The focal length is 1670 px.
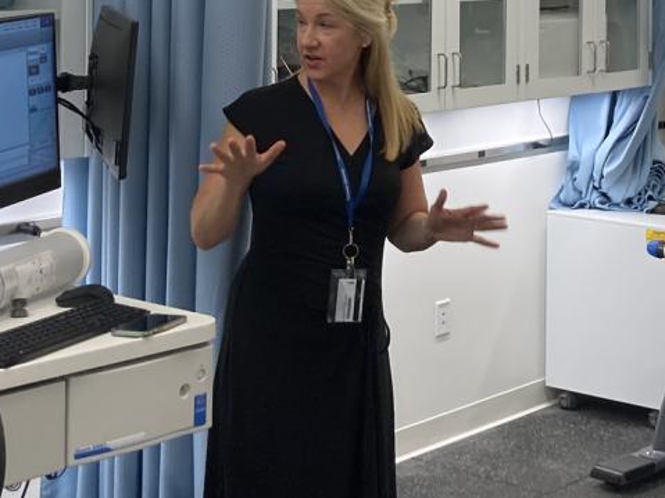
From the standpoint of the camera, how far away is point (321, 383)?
324 cm

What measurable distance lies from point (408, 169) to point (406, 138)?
74 millimetres

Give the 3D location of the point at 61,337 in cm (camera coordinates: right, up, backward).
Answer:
(-48, -16, -311)

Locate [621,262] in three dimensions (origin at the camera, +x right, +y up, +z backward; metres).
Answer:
(0.95, -0.05, -5.44)

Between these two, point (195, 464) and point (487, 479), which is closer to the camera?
point (195, 464)

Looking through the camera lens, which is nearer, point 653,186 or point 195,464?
point 195,464

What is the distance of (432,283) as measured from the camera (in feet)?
17.6

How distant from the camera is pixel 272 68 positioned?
12.8ft

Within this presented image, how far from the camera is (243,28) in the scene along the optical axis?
3812 mm

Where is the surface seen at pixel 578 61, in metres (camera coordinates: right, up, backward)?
(0.80, 0.61, -5.42)

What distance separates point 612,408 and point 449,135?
1116mm

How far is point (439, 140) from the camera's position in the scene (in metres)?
5.44

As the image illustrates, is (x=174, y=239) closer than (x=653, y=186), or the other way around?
(x=174, y=239)

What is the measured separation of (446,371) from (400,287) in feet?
1.22

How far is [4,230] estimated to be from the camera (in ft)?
13.9

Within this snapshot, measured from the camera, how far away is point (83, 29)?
13.3 feet

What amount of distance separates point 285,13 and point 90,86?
33.4 inches

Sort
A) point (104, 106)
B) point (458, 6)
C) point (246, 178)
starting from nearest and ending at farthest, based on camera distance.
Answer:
point (246, 178), point (104, 106), point (458, 6)

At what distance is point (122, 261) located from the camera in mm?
4008

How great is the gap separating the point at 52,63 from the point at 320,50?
637 millimetres

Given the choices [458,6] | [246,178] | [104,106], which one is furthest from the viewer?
[458,6]

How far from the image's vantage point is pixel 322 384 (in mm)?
3241

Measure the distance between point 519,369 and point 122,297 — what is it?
7.07ft
